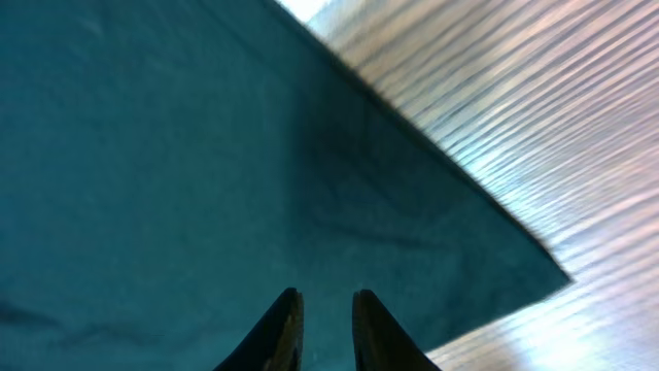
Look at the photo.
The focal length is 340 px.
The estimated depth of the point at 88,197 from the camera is 182mm.
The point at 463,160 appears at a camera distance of 158mm.
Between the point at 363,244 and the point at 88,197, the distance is 154mm.
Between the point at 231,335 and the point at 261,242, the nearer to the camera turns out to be the point at 261,242.
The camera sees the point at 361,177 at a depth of 166mm.
